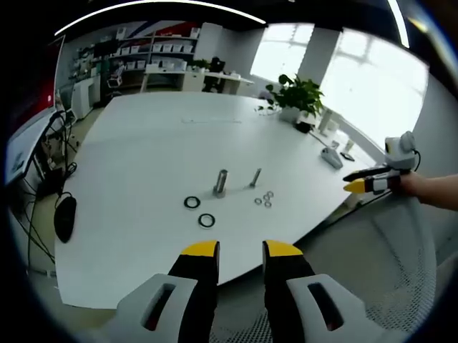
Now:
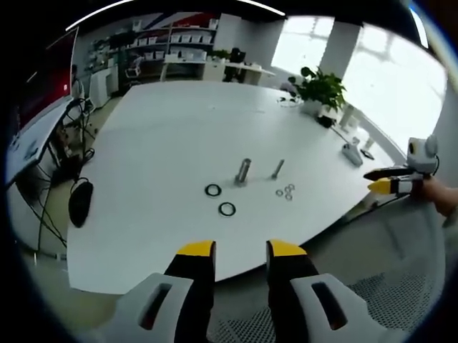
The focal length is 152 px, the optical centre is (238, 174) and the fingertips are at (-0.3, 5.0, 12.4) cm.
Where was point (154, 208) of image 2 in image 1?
[136, 222]
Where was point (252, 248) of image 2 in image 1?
[236, 256]
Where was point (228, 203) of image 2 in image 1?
[207, 214]
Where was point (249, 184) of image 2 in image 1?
[227, 194]
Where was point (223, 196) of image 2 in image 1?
[202, 208]
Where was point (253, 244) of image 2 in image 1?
[237, 253]
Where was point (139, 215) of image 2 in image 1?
[122, 229]
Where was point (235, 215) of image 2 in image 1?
[214, 226]
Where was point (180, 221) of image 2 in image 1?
[162, 234]
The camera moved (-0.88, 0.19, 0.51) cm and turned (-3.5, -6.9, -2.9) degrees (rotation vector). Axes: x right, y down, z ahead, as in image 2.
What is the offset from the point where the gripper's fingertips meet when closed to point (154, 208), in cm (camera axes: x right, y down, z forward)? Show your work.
In image 1: (136, 222)
Lens distortion: too large to triangulate
Depth by eye ≈ 25.9 cm
Right of the camera ≈ -16.4 cm
Down from the camera ≈ 6.6 cm
Offset = (right, down, depth) - fingertips = (-16.4, 6.6, 25.9) - (-0.3, 5.0, 12.4) = (-16.1, 1.6, 13.5) cm
Would the fingertips close on that exact spot? no
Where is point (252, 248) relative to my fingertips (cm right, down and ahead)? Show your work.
In image 1: (236, 256)
Lens distortion: small
Corrected for the turn = (236, 256) rotated by (3.5, 6.9, 2.9) degrees = (250, 245)
Disparity in y = 245 - 248 = -3 px, too small to triangulate
Depth by eye ≈ 25.1 cm
Right of the camera ≈ 2.4 cm
Down from the camera ≈ 13.4 cm
Offset = (right, down, depth) - fingertips = (2.4, 13.4, 25.1) - (-0.3, 5.0, 12.4) = (2.7, 8.4, 12.7) cm
Would the fingertips close on that exact spot? no
